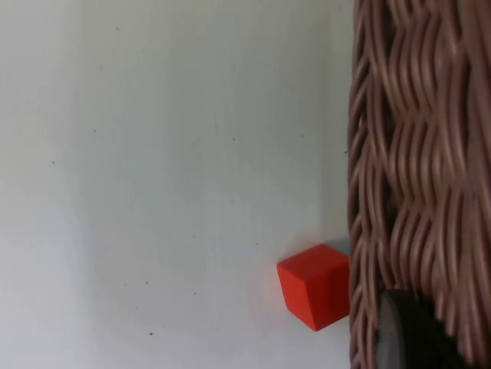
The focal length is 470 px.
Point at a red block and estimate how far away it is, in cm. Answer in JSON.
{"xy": [316, 285], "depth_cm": 22.9}
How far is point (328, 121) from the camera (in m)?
0.249
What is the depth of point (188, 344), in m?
0.237
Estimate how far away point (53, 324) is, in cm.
20.9
